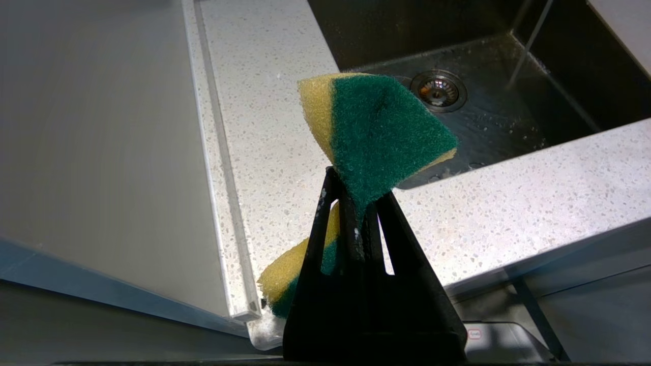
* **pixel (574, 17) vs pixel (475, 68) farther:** Pixel (475, 68)
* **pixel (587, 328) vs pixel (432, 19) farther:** Pixel (587, 328)
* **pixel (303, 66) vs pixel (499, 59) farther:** Pixel (499, 59)
